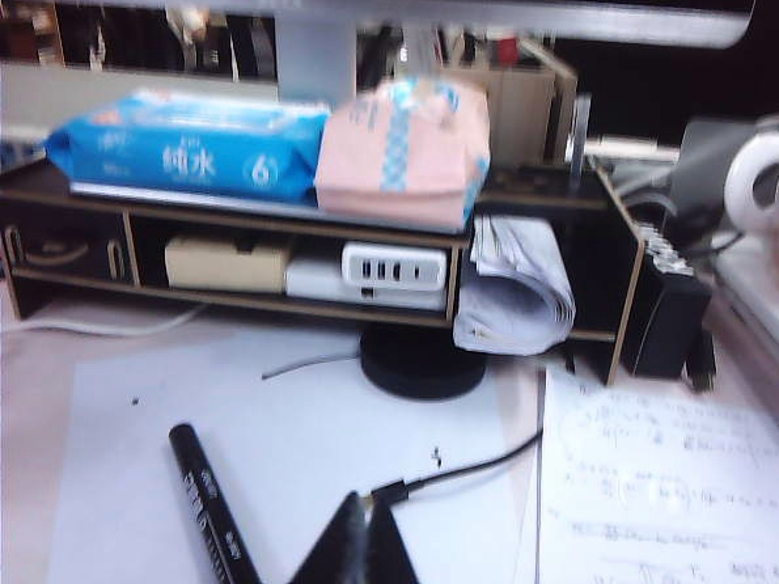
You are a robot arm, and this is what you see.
pre-approach fingertip alignment for the marker: Left: 9.0cm, down: 18.1cm.
the handwritten page located at x=664, y=491 sideways correction: Right: 14.9cm.
gripper tip distance to the pink pack located at x=406, y=148: 33.8cm.
end effector lateral offset to the blue wipes pack located at x=159, y=139: Left: 18.8cm.
axial distance tip to the marker: 11.1cm.
